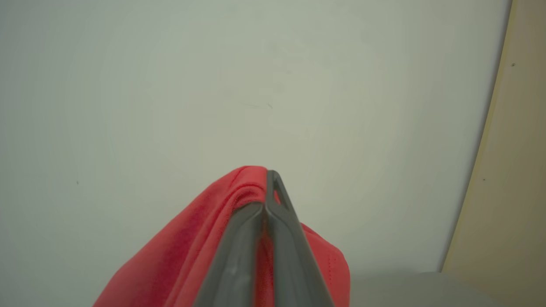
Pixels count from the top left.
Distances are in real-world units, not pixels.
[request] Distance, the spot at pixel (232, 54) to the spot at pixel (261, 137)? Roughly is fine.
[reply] 214 mm
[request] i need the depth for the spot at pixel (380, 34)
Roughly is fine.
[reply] Around 598 mm.
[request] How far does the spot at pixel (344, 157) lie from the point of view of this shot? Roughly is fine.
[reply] Estimated at 667 mm.
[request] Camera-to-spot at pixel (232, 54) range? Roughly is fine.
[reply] Estimated at 531 mm.
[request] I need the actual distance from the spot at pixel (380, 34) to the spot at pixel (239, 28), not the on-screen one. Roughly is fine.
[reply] Estimated: 387 mm.
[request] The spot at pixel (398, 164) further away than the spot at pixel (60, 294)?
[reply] Yes
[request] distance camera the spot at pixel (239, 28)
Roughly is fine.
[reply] It's about 514 mm away.
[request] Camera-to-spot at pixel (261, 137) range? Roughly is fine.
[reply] It's about 584 mm away.
